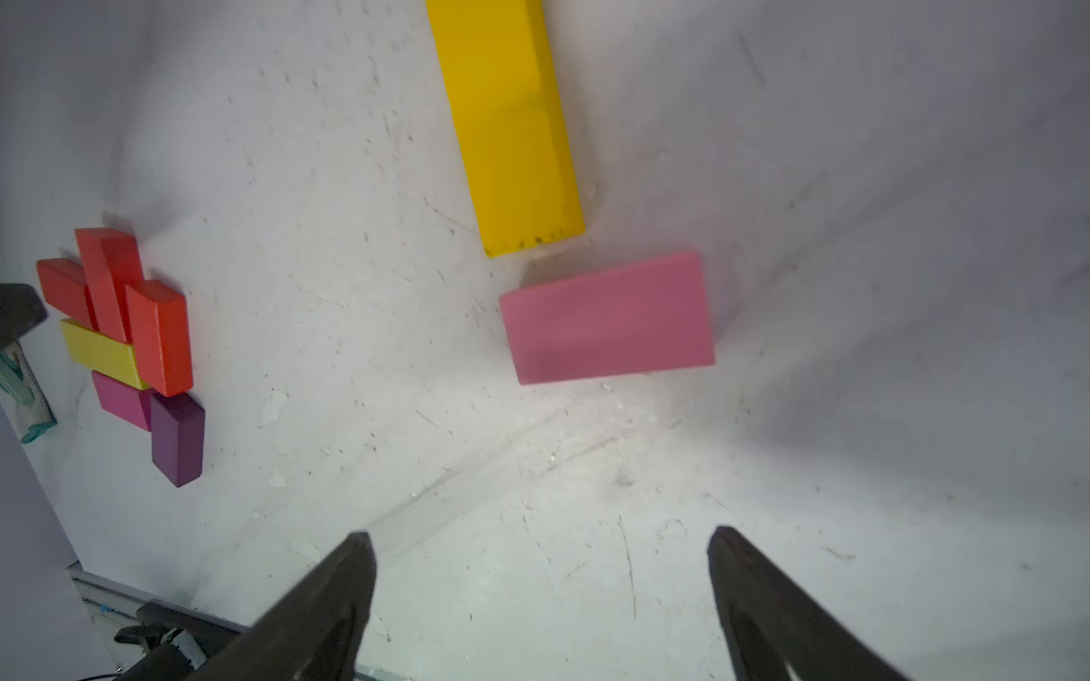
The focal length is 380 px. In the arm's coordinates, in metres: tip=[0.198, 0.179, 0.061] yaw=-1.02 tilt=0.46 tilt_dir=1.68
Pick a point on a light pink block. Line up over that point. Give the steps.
Light pink block: at (611, 318)
Going straight down, the gripper lands at: (597, 445)
Error right in the picture ~ 0.007 m
Error up in the picture ~ 0.049 m
Picture right, in the arm's axes = (cos(yaw), sin(yaw)) = (cos(-1.02), sin(-1.02)) = (0.523, -0.852)
Picture up, in the arm's axes = (-sin(yaw), cos(yaw)) = (0.852, 0.523)
Move = error right * picture right + error up * picture up = 0.007 * (0.523, -0.852) + 0.049 * (0.852, 0.523) = (0.045, 0.020) m
Goal = tip + move = (0.198, 0.179) + (0.045, 0.020) = (0.243, 0.199) m
Length of the move = sqrt(0.045**2 + 0.020**2) = 0.049 m
Lined up to begin with (within 0.02 m)? 0.049 >= 0.02, so no
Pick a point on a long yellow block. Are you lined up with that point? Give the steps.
Long yellow block: at (510, 123)
Going straight down, the gripper lands at: (597, 445)
Error right in the picture ~ -0.025 m
Error up in the picture ~ 0.099 m
Picture right, in the arm's axes = (cos(yaw), sin(yaw)) = (cos(-1.02), sin(-1.02)) = (0.523, -0.852)
Picture up, in the arm's axes = (-sin(yaw), cos(yaw)) = (0.852, 0.523)
Move = error right * picture right + error up * picture up = -0.025 * (0.523, -0.852) + 0.099 * (0.852, 0.523) = (0.071, 0.073) m
Goal = tip + move = (0.198, 0.179) + (0.071, 0.073) = (0.269, 0.252) m
Length of the move = sqrt(0.071**2 + 0.073**2) = 0.102 m
Lined up (within 0.02 m)? 0.102 >= 0.02, so no
